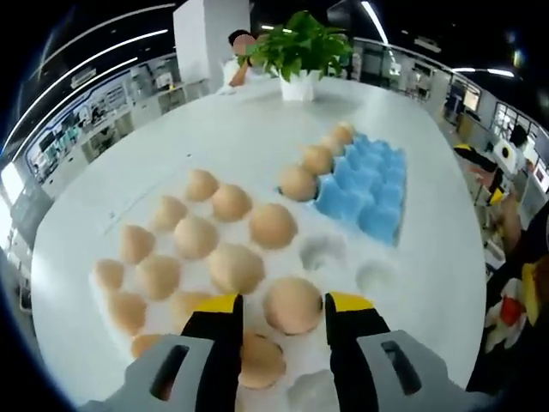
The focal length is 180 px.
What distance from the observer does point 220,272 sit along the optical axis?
0.122 m

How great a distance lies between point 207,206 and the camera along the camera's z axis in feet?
0.607

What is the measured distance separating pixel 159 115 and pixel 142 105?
12.19 inches

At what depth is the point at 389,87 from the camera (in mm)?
4279

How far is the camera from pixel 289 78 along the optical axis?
47.0 centimetres

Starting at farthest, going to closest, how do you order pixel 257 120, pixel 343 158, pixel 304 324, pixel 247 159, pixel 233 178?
pixel 257 120 → pixel 247 159 → pixel 233 178 → pixel 343 158 → pixel 304 324

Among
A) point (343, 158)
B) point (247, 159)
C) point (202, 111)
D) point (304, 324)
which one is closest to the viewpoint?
point (304, 324)

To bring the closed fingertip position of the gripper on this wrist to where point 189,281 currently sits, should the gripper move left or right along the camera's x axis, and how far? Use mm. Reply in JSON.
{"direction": "left", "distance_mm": 69}

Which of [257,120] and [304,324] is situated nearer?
[304,324]

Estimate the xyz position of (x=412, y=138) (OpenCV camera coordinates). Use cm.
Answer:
(39.2, -21.2, 40.6)

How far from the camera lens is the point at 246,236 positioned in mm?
160

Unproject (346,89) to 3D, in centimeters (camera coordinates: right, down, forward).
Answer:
(39.0, -70.4, 84.5)

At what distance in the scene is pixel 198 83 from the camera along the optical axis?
2312mm

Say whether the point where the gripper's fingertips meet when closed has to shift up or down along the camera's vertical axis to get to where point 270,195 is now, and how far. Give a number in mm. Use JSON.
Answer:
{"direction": "up", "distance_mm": 66}

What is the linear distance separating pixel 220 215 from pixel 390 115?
28.52 inches

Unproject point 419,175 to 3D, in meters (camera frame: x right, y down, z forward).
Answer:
(0.281, -0.069, 0.282)

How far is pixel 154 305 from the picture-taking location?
10.9 cm

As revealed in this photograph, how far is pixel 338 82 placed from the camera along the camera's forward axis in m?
1.040

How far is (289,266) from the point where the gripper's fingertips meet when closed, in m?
0.021

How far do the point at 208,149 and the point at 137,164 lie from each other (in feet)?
0.683

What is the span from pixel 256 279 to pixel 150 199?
0.245 meters

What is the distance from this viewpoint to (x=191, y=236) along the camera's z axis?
14.2 centimetres

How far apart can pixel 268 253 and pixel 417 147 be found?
0.488 meters

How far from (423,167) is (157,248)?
482 mm

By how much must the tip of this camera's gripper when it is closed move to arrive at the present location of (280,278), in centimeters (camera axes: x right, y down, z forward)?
(0.2, 0.3, 1.1)

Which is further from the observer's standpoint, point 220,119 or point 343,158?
point 220,119

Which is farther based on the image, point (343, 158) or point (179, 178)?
point (179, 178)
